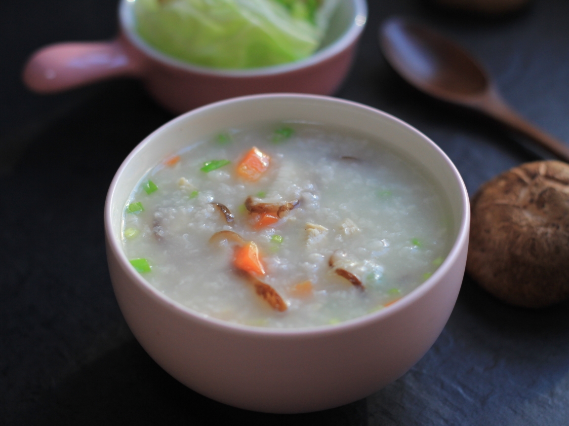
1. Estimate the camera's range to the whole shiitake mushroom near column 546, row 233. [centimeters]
Somewhere near 36.3 cm.
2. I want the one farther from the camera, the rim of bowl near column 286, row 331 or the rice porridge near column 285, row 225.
The rice porridge sits farther back.
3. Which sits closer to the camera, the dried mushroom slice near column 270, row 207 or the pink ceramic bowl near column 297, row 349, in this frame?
The pink ceramic bowl sits closer.
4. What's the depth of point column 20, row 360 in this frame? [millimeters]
It's roughly 343 mm from the lens.
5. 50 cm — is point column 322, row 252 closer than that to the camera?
yes
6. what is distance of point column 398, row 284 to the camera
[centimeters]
Roughly 30.4 cm from the viewpoint.
